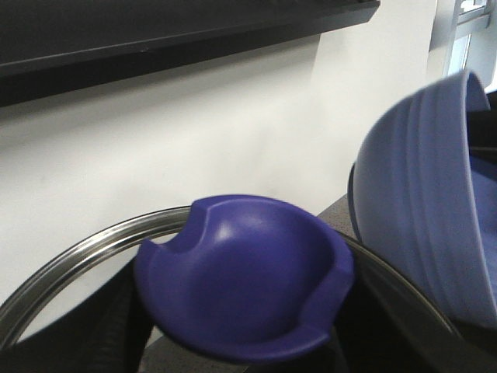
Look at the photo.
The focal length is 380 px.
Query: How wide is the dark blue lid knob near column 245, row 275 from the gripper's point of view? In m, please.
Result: 0.050
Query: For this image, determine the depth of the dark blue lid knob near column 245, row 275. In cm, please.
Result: 10.6
